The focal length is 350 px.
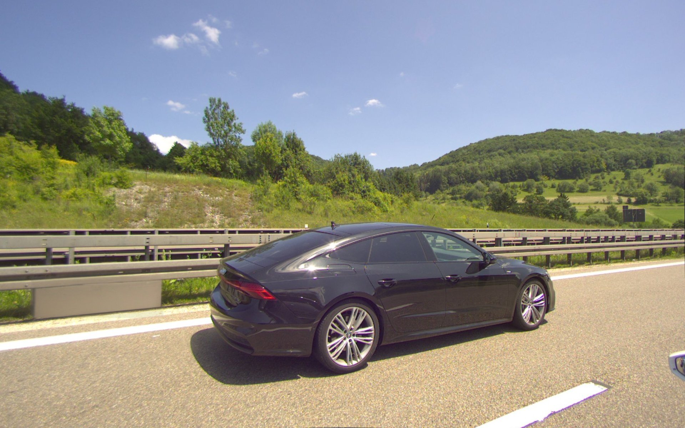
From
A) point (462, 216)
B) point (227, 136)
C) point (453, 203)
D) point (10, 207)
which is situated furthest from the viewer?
point (227, 136)

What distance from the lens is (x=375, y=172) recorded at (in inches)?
2669

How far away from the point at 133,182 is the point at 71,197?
5.75 meters

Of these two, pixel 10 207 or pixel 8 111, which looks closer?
pixel 10 207

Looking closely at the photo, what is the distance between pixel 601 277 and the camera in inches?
350

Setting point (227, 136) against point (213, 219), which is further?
point (227, 136)

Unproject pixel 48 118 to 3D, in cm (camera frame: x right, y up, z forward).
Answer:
(-5476, 1743, 6478)

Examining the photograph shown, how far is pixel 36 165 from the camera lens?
27062mm

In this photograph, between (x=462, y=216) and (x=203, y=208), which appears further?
(x=462, y=216)

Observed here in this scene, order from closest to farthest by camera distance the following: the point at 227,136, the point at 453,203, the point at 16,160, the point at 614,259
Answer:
the point at 614,259 → the point at 16,160 → the point at 453,203 → the point at 227,136

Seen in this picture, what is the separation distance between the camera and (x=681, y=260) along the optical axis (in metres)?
13.1

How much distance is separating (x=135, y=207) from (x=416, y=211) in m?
28.6

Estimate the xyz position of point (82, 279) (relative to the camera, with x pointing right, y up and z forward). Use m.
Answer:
(-3.87, -0.89, 5.17)

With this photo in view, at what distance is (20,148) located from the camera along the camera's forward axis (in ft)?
99.9

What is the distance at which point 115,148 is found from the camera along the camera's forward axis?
105ft

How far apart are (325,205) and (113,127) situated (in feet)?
67.1

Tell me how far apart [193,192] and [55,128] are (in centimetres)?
5192

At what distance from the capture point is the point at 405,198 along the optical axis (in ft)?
142

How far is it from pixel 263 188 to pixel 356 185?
426 inches

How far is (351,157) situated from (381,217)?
33389mm

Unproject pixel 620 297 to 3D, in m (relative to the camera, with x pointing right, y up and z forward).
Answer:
(5.35, -1.51, 6.83)

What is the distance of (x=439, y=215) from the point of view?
136ft

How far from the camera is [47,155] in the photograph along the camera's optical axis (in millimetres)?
26247
